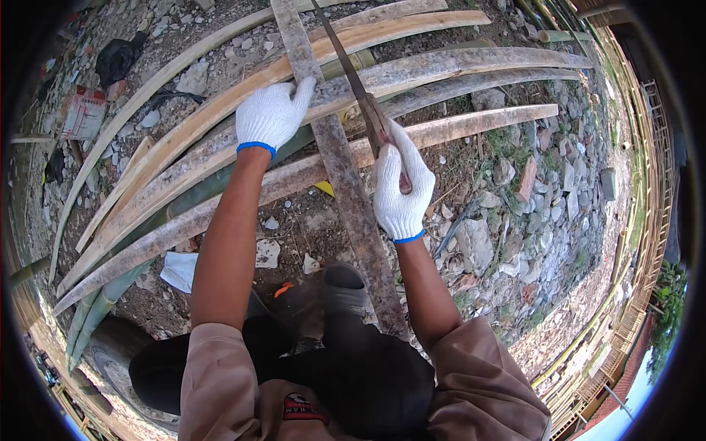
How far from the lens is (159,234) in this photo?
32.7 cm

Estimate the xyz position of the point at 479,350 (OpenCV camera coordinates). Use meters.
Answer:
(0.184, 0.190, 0.241)

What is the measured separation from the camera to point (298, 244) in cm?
51.5

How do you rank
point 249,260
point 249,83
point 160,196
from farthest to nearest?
point 249,83 > point 160,196 > point 249,260

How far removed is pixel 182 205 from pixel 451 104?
26.36 inches

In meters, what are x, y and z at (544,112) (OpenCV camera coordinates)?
(0.673, -0.363, 0.495)

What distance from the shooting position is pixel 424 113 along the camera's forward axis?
49.7 centimetres

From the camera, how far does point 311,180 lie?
37.9 centimetres

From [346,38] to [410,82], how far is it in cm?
17.2

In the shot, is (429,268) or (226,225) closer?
(226,225)

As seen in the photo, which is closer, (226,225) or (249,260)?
(226,225)

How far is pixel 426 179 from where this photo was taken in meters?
0.263

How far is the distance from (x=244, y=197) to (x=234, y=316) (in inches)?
5.65

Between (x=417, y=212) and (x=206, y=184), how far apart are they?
360 millimetres

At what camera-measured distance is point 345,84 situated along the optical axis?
311 millimetres

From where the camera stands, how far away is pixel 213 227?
230 mm

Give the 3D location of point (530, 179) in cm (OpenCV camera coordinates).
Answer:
(59.8, -12.7, 56.7)

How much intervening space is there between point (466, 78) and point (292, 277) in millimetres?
679

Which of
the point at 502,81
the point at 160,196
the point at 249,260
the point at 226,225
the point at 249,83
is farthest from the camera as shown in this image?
the point at 502,81

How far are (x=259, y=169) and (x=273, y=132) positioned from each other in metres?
0.054

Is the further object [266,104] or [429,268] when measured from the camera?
[429,268]

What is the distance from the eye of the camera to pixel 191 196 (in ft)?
1.143

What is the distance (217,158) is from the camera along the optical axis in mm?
305
